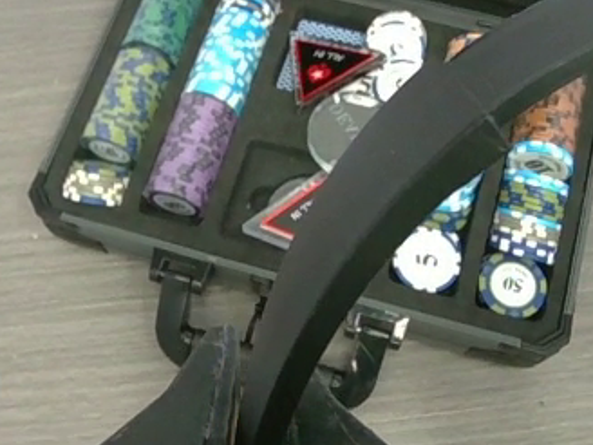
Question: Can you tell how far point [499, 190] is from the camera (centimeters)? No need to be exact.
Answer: roughly 48 centimeters

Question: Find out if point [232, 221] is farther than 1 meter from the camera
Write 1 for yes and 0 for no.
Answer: 0

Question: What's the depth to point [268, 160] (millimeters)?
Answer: roughly 497 millimeters

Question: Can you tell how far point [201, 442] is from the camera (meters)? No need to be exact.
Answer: roughly 0.08 meters

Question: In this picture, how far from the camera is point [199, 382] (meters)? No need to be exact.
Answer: roughly 0.10 meters

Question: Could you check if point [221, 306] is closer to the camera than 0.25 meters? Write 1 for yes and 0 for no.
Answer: 0

